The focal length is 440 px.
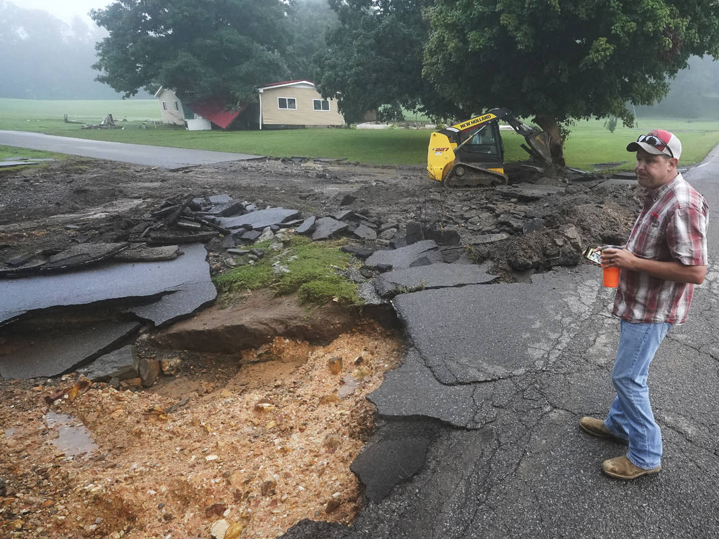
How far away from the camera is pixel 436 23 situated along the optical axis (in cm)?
1471

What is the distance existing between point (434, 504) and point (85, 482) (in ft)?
8.43

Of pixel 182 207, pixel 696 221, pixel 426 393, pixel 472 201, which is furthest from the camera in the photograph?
pixel 472 201

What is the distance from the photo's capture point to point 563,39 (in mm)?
13057

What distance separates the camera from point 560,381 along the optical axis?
140 inches

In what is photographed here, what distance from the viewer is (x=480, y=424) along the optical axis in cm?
315

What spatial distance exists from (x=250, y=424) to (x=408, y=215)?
6570mm

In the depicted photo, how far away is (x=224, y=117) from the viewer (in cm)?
4268

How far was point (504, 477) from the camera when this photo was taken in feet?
8.86

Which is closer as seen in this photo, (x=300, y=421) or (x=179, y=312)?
(x=300, y=421)

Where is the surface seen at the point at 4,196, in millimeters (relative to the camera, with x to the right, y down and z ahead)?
(-9681, -1995, 12314)

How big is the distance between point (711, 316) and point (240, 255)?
21.0ft

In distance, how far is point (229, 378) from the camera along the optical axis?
483 centimetres

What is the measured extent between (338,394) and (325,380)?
0.98 feet

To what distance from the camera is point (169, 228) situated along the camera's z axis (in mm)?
8065

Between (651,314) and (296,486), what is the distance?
2.49 m

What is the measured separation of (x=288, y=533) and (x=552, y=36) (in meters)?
14.9

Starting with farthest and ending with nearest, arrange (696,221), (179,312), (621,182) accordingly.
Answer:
1. (621,182)
2. (179,312)
3. (696,221)

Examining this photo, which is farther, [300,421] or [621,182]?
[621,182]

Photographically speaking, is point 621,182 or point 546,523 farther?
point 621,182

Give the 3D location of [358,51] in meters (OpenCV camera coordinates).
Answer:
(-0.02, -11.17, 22.35)

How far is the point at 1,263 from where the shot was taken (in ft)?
21.9

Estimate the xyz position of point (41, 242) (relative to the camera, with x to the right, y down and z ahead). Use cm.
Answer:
(-545, -46, 771)
